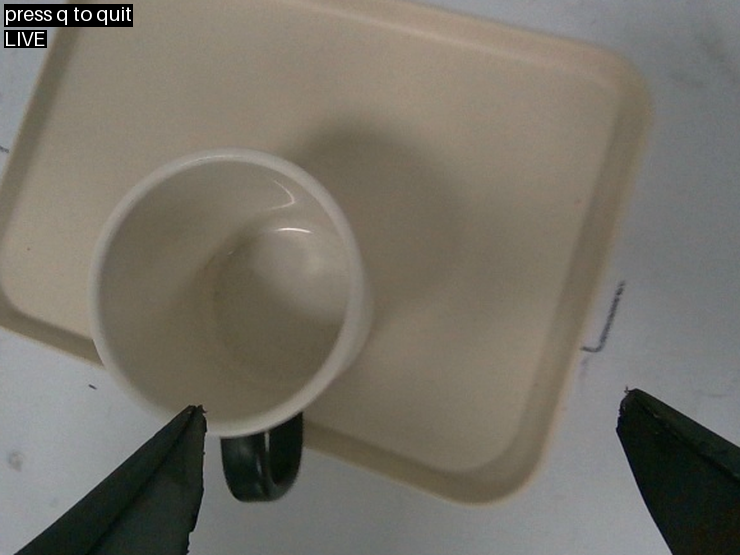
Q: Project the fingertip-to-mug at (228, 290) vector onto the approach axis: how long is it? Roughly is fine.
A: Roughly 15 cm
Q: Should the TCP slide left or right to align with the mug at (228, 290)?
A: Left
